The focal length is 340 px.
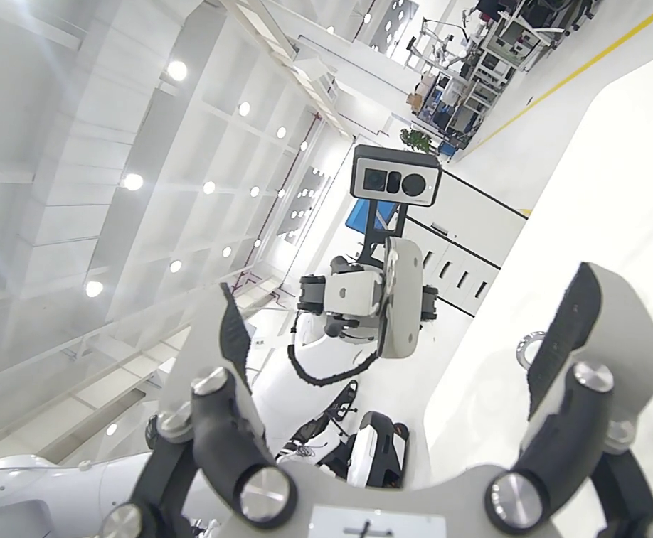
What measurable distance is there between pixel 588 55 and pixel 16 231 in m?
5.37

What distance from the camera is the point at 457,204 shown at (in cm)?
194.0

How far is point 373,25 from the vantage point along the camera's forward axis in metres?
5.86

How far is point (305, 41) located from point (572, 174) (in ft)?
18.21

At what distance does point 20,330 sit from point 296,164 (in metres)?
4.63

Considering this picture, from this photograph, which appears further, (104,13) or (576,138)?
(104,13)

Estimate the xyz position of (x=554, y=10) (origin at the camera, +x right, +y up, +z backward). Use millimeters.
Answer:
(2596, 2996, -3357)

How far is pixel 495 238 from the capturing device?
1976 mm

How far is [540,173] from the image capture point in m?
2.39

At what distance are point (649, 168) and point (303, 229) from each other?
6.36 metres

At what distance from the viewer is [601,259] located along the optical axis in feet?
0.94

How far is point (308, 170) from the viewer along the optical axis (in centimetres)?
647.4

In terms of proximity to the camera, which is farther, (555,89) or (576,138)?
(555,89)

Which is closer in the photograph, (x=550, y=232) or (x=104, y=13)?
(x=550, y=232)

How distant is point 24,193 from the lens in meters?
3.22

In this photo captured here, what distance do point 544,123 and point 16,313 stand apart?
5454 millimetres

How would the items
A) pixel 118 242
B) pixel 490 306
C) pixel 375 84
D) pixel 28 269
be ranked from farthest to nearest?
pixel 375 84 > pixel 118 242 > pixel 28 269 > pixel 490 306

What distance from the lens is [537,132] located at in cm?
290.9

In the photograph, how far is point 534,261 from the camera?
16.27 inches

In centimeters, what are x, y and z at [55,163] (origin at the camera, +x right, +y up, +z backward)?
(-238.2, 94.3, -319.8)

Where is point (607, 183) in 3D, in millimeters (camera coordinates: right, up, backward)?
(311, 96, -326)

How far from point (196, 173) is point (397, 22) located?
4.43 metres

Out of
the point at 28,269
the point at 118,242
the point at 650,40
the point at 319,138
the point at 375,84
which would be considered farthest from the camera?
the point at 319,138
